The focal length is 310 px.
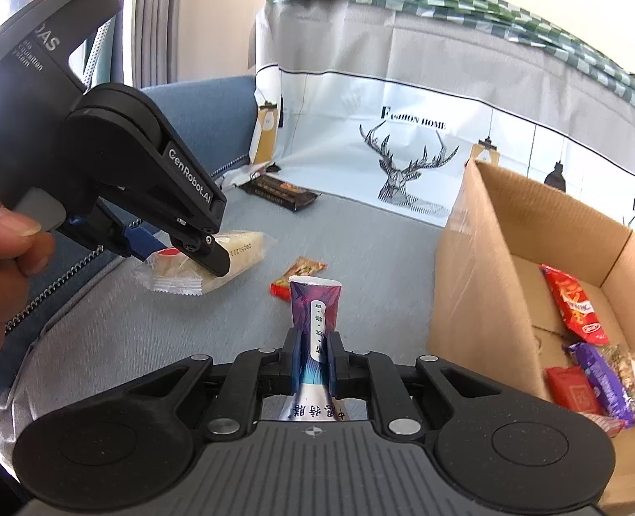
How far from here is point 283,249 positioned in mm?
346

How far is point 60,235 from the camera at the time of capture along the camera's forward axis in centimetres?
19.8

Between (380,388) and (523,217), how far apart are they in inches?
13.84

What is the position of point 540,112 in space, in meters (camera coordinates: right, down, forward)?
(0.444, -0.292, 0.440)

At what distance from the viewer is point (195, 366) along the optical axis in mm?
81

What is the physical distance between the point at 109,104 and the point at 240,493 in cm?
12.2

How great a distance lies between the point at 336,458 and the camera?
0.156ft

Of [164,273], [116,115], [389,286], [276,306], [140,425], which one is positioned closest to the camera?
[140,425]

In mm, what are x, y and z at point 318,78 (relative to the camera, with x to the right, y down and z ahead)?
(3, -356, 536)

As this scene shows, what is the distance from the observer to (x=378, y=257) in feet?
1.166

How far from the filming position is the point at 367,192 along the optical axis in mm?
505

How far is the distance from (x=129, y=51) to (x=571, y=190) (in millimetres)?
1038

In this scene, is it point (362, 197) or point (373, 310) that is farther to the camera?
point (362, 197)

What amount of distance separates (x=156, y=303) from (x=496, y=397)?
27.1 centimetres

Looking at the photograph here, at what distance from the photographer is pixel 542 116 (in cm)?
44.1

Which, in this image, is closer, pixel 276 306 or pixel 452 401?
pixel 452 401

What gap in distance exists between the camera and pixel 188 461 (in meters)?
0.043

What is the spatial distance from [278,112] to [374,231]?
0.987 feet

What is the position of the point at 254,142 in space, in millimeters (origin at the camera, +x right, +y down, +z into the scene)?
(-108, -197, 491)

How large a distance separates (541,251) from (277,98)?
0.498 m

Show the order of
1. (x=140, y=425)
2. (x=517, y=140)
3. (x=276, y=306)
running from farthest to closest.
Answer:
(x=517, y=140), (x=276, y=306), (x=140, y=425)

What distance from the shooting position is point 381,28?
476mm

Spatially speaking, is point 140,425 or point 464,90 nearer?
point 140,425
